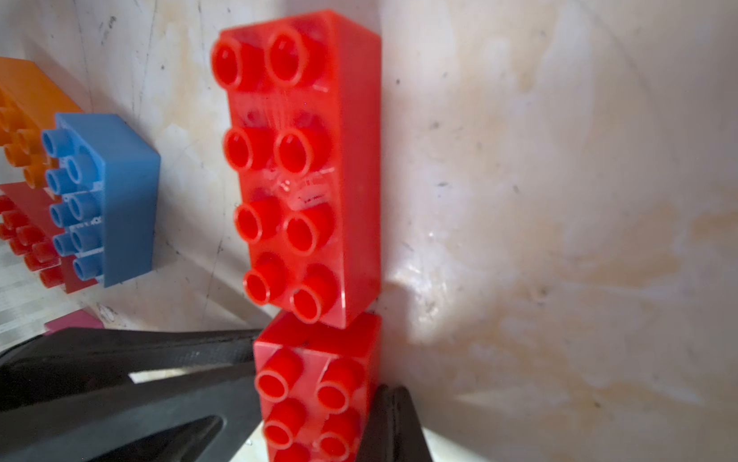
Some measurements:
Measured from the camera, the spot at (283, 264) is 80 mm away.
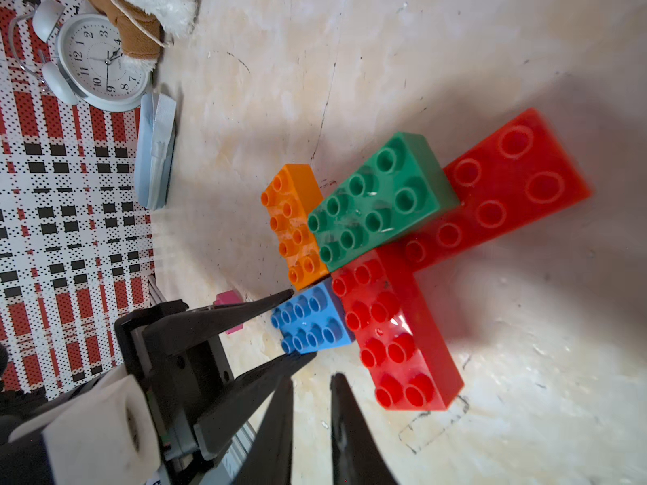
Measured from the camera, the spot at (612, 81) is 94 mm away.
